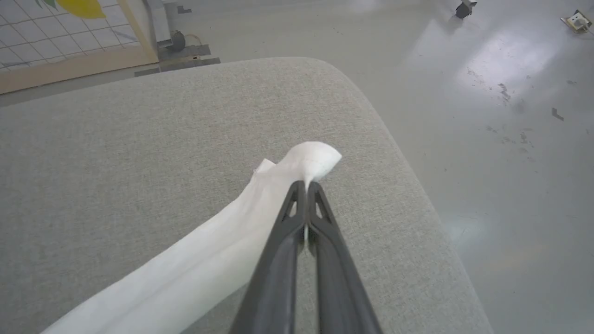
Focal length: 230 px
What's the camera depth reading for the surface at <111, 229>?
15.1 cm

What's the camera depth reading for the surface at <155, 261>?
14.0 cm

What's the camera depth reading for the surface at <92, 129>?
18.7 cm

